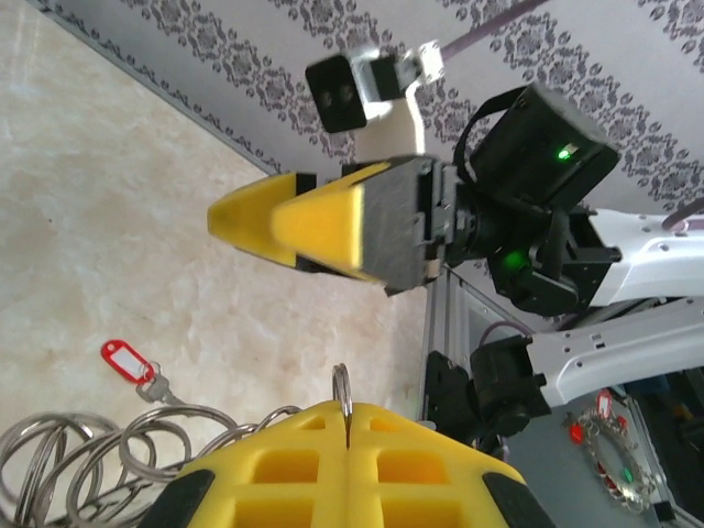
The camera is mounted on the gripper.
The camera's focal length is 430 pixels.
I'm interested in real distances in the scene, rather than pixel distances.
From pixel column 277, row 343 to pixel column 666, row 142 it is 0.587 m.
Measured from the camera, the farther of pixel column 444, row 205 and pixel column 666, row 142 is pixel column 666, row 142.
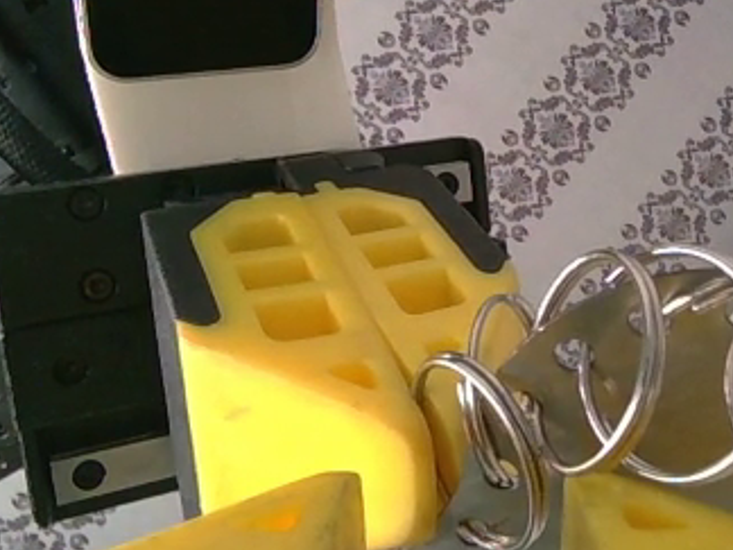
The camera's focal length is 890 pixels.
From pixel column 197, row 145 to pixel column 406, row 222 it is 0.047 m.
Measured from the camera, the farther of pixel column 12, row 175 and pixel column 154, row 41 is pixel column 12, row 175.
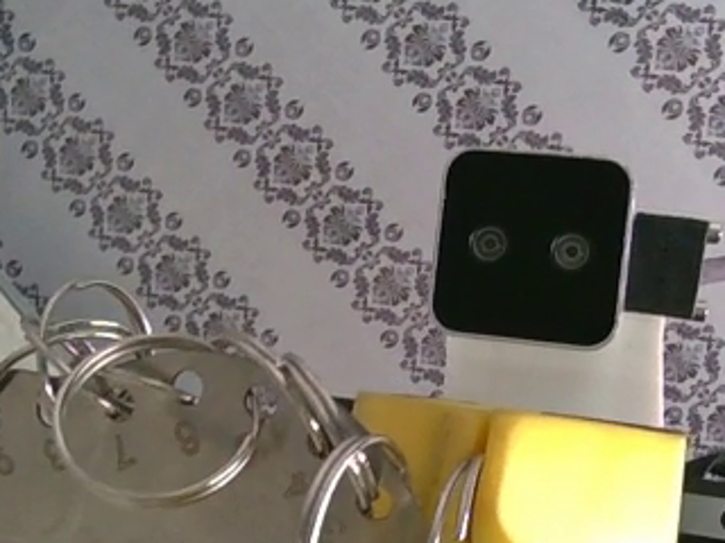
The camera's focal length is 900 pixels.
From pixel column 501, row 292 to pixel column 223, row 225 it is 0.546 m.
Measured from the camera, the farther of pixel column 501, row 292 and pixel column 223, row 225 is pixel column 223, row 225.
